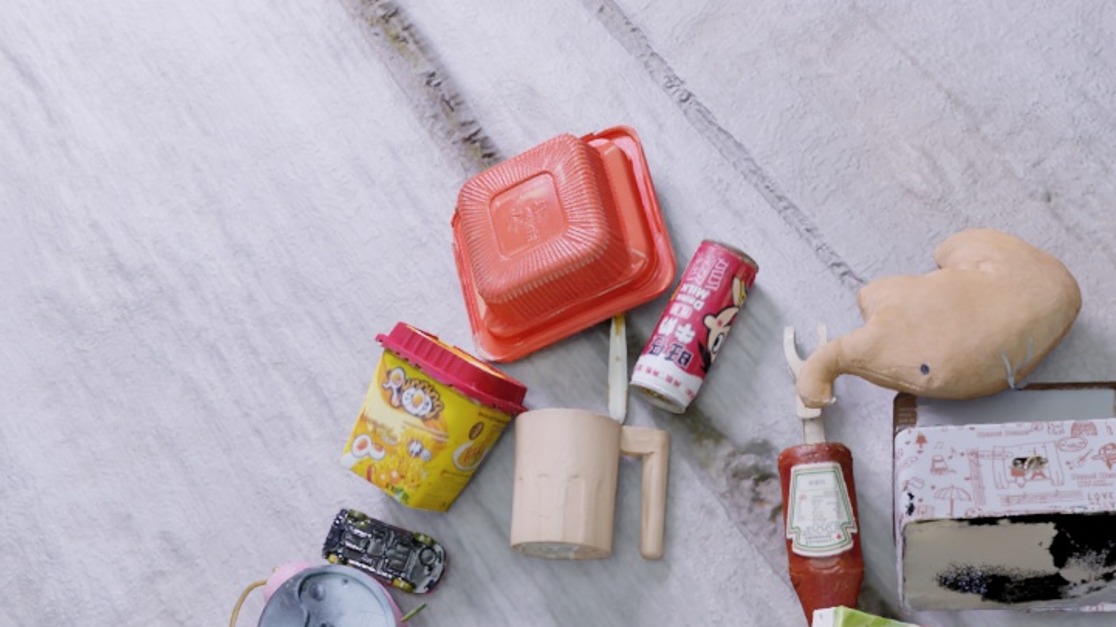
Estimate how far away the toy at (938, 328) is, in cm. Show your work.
Edges: (806, 404), (1059, 260)
Actual size ≈ 21.3 cm
Size in the image = √((1059 - 806)² + (404 - 260)²) = 291 px
Focal length ≈ 1420 px
Distance from the camera = focal length · actual size / size in the image = 1420 · 21.3 / 291 = 103.9 cm
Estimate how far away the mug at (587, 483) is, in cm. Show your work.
Edges: (512, 481), (667, 481)
Actual size ≈ 12.1 cm
Size in the image = 667 - 512 = 155 px
Distance from the camera = focal length · actual size / size in the image = 1420 · 12.1 / 155 = 110.9 cm
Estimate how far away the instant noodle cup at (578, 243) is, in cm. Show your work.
Edges: (459, 280), (658, 201)
Actual size ≈ 17.5 cm
Size in the image = √((658 - 459)² + (280 - 201)²) = 214 px
Distance from the camera = focal length · actual size / size in the image = 1420 · 17.5 / 214 = 116.1 cm
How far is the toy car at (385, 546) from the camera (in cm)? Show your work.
Edges: (328, 531), (444, 575)
Actual size ≈ 10.1 cm
Size in the image = √((444 - 328)² + (575 - 531)²) = 124 px
Distance from the camera = focal length · actual size / size in the image = 1420 · 10.1 / 124 = 115.7 cm
